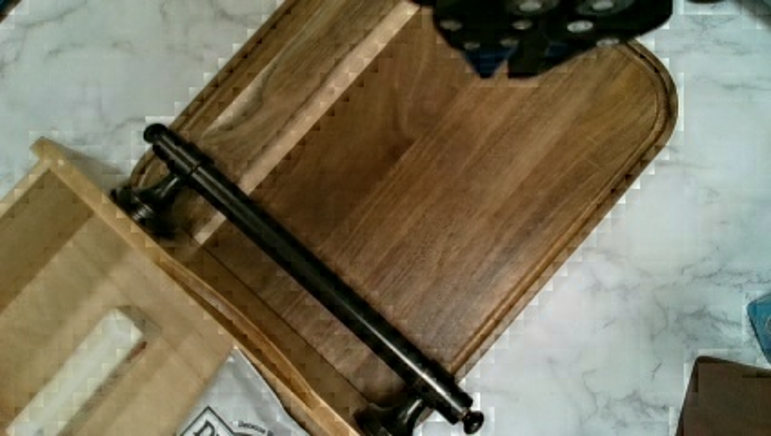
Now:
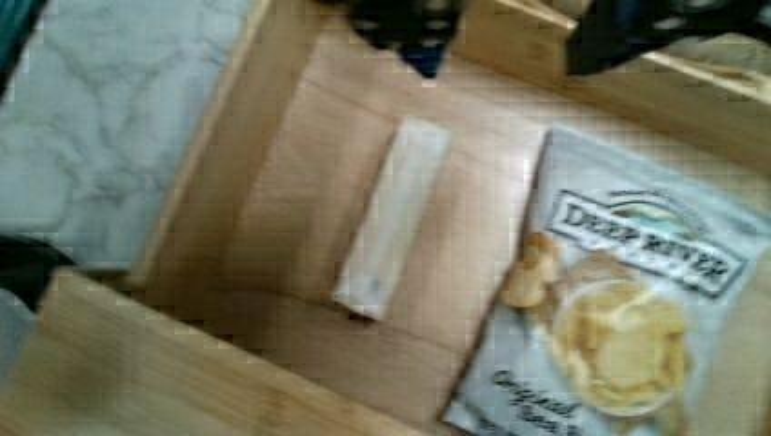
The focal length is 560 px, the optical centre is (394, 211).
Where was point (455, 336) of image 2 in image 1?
out of view
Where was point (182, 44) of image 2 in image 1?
[13, 167]
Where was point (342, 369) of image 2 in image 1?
out of view
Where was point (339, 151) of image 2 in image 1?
[77, 306]
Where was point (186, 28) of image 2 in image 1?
[21, 155]
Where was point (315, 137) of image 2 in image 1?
[64, 288]
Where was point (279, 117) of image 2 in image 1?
[40, 265]
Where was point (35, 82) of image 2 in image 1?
out of view
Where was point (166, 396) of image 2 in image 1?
out of view
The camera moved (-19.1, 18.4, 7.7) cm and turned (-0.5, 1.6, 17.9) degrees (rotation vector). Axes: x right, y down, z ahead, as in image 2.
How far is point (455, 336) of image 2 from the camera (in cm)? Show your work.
Match in image 1: out of view, so can't triangulate
Depth ≈ 33.9 cm
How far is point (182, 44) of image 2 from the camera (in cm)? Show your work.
Match in image 1: (13, 167)
Lens distortion: small
Without the rotation = (13, 167) rotated by (0.5, -1.6, -17.9) degrees = (-6, 285)
Disparity in y = 285 − 44 = 241 px
Pixels from centre = 285 − 211 = 74 px
Depth = (focal length × move down − pixels from centre × move ahead) ÷ disparity = (560 × 18.4 − 74 × 7.7) ÷ 241 = (10304 − 569.8) ÷ 241 = 9734.2 ÷ 241 = 40.4 cm
